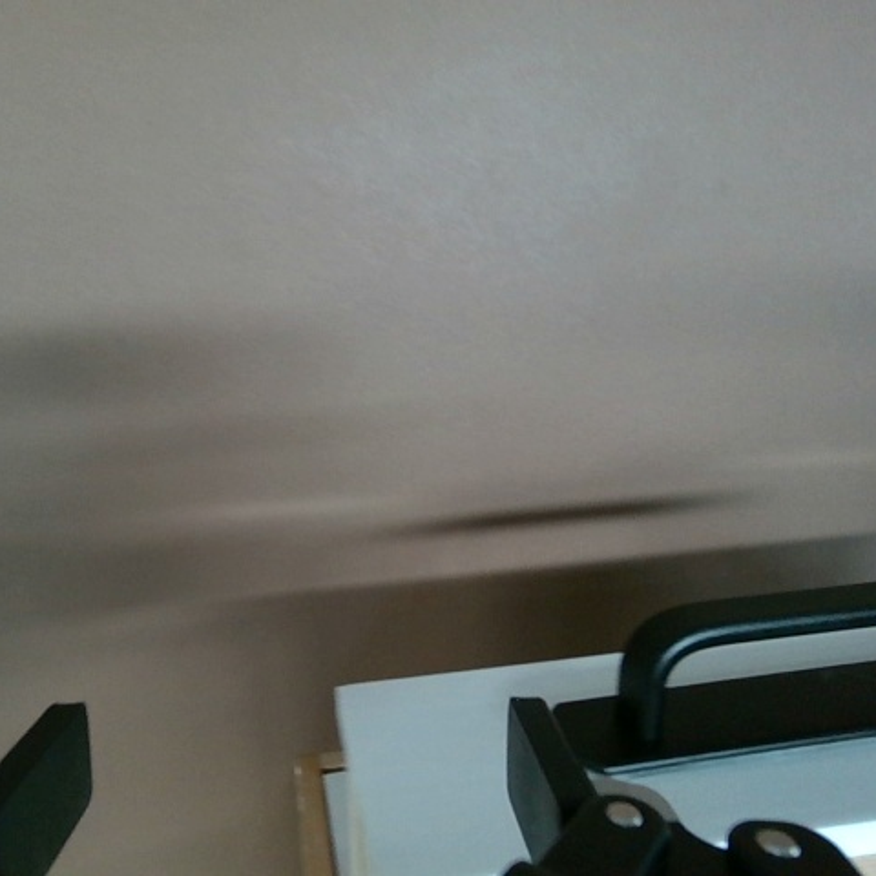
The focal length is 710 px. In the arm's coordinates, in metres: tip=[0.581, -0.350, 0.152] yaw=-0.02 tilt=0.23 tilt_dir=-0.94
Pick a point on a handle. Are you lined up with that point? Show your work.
Handle: at (683, 630)
Spot straight below the gripper: (272, 490)
Error right in the picture ≈ 0.108 m
Error up in the picture ≈ -0.001 m
Picture right, in the arm's axes = (cos(yaw), sin(yaw)) = (cos(-0.02), sin(-0.02)) = (1.000, -0.020)
Picture up, in the arm's axes = (-sin(yaw), cos(yaw)) = (0.020, 1.000)
Move = error right × picture right + error up × picture up = 0.108 × (1.000, -0.020) + (-0.001) × (0.020, 1.000) = (0.108, -0.003) m
New position = tip + move = (0.581, -0.350) + (0.108, -0.003) = (0.689, -0.353) m
Length of the move = √(0.108² + (-0.003)²) = 0.108 m
Lined up (within 0.02 m)? 0.108 ≥ 0.02, so no
